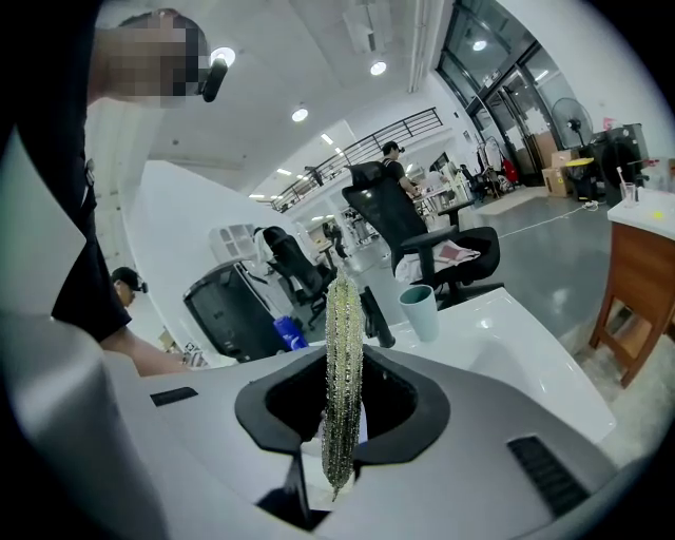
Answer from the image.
please estimate depth for the yellow-green scrubber at (343,347)
a. 0.16 meters
b. 0.34 meters
c. 0.08 meters
d. 0.04 meters
c
Where along the depth axis is pixel (242,242), counting from the camera?
a. 0.26 meters
b. 0.55 meters
c. 1.19 meters
d. 2.54 meters
d
Which of pixel (315,209) and pixel (262,305) is at the front, depth-wise?
a. pixel (315,209)
b. pixel (262,305)
b
So how far is the yellow-green scrubber at (343,347) from pixel (315,209)?
a. 15.75 meters
b. 9.78 meters
c. 6.07 meters
c
Who is nearer to the camera, pixel (294,270) or pixel (475,345)?
a. pixel (294,270)
b. pixel (475,345)
b
What's the camera depth reading for pixel (331,171)?
a. 5.18 meters
b. 3.27 meters
a
Camera-to-pixel (249,261) range?
a. 1.47 meters
b. 0.74 meters
a
Now find how far pixel (294,270) is from pixel (242,242).
a. 1.83 meters
b. 1.30 meters
c. 0.66 meters
d. 0.93 meters
a
